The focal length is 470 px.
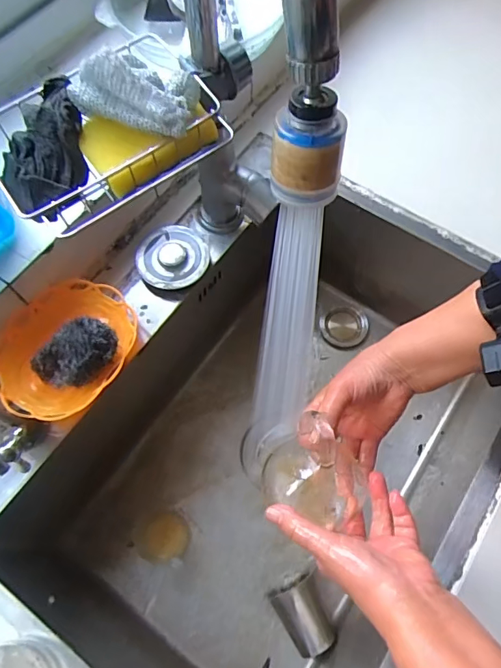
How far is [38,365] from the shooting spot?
455mm

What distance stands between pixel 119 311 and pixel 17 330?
0.10m

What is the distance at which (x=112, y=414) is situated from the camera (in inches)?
26.48

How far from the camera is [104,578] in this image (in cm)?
59.8

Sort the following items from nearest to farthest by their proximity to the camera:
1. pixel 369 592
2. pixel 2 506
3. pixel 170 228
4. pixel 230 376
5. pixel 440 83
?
pixel 369 592 → pixel 2 506 → pixel 170 228 → pixel 230 376 → pixel 440 83

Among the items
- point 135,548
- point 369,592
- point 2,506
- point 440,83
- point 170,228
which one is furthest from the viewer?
point 440,83

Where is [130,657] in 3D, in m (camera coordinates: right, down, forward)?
(-0.123, 0.331, 0.476)

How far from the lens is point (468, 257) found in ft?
1.82

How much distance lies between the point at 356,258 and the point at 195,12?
0.41 m

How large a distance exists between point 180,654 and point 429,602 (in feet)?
1.23

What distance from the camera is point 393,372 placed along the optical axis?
1.457 feet

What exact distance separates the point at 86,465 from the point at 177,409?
146 mm

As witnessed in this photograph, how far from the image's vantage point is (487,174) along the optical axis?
3.541 feet

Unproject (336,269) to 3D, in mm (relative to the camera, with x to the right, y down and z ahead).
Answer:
(135, -100, 728)

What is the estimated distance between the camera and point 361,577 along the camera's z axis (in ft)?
1.15

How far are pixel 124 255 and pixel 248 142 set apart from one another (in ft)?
0.76

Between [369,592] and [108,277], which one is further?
[108,277]

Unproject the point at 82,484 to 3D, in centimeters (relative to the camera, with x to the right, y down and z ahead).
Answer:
(-23.1, 20.6, 63.8)

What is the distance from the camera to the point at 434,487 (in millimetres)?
579

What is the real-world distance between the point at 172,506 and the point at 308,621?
0.22m

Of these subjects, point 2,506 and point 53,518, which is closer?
point 2,506

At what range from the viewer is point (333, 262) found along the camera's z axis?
0.71 meters

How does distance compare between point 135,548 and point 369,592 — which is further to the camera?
point 135,548
